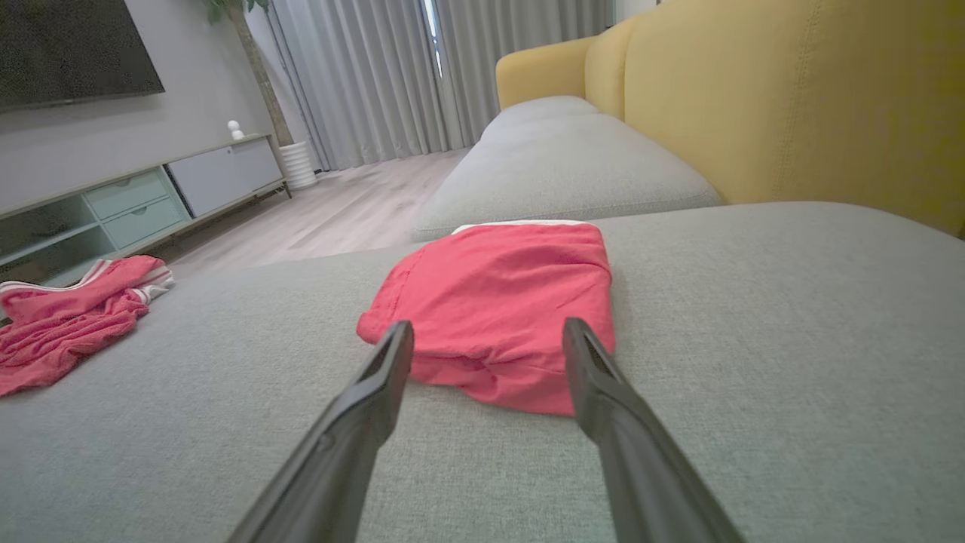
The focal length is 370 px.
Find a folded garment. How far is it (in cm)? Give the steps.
Position in the image: (501, 301)
Edges: (359, 318), (612, 318)
Size in pixels = 612 − 359 = 253 px
Actual size ≈ 16.6 cm
Depth = focal length × actual size ÷ size in pixels = 370 × 16.6 ÷ 253 = 24.3 cm
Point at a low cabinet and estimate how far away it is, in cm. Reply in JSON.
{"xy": [151, 196], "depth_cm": 189.9}
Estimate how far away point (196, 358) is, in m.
0.317
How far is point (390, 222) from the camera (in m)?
1.914
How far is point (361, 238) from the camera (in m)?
1.757
